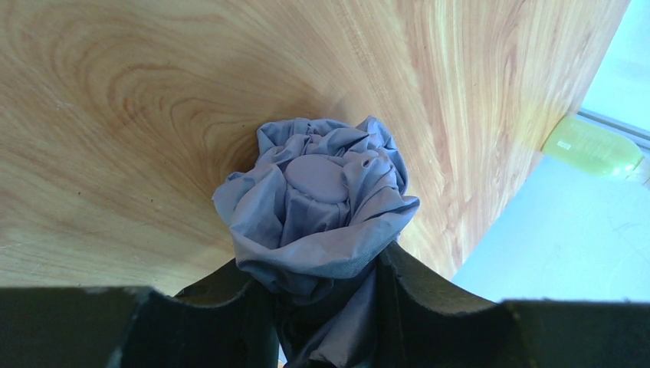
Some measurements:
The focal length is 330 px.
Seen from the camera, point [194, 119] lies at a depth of 102 millimetres.
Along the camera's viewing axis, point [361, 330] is 97 millimetres out.
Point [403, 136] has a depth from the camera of 207 millimetres.
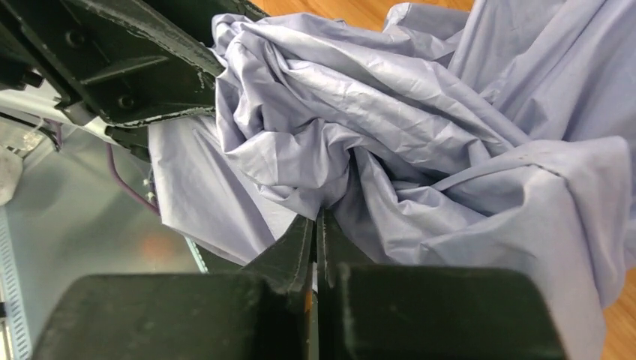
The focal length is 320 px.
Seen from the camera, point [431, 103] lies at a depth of 114 millimetres.
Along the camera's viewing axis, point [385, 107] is 112 millimetres out.
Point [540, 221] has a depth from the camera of 100 millimetres.
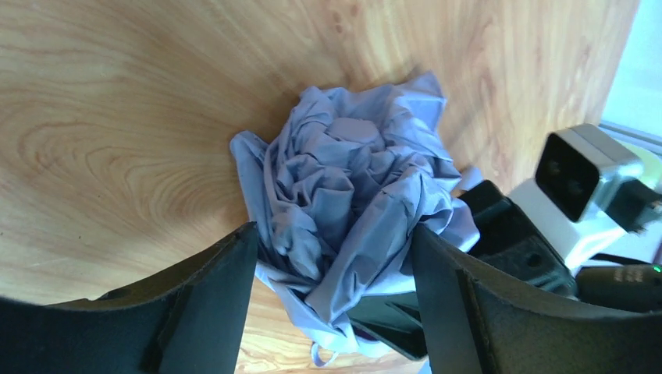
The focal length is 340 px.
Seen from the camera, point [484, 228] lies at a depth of 206 millimetres.
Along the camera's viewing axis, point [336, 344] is 169 millimetres out.
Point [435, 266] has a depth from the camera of 113 millimetres.
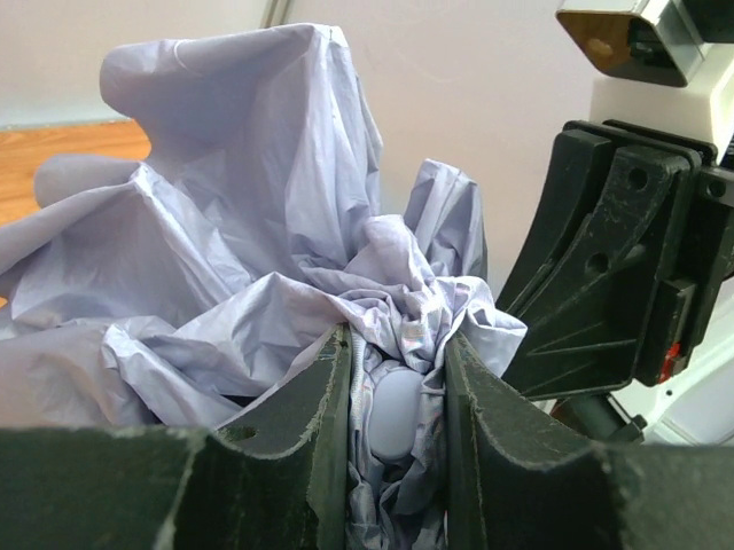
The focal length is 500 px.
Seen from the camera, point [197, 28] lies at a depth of 789 millimetres.
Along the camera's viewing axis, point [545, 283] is 187 millimetres out.
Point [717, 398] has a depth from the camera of 710 millimetres.
